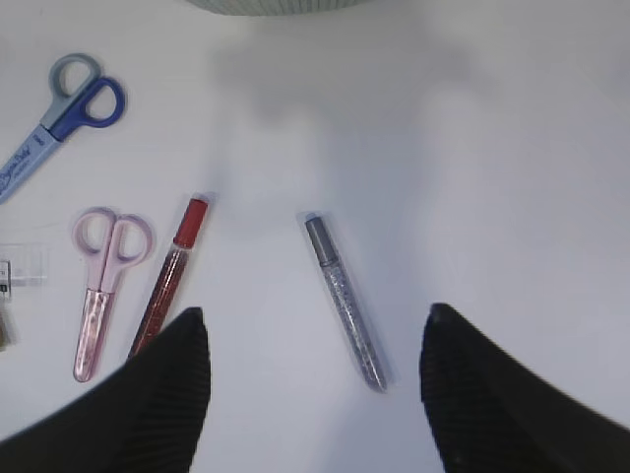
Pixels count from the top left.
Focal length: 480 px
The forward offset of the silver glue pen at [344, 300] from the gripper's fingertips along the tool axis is 6.9 inches.
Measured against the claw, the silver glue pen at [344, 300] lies right.
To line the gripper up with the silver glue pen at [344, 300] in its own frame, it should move 1.0 inches to the right and 4.5 inches down.
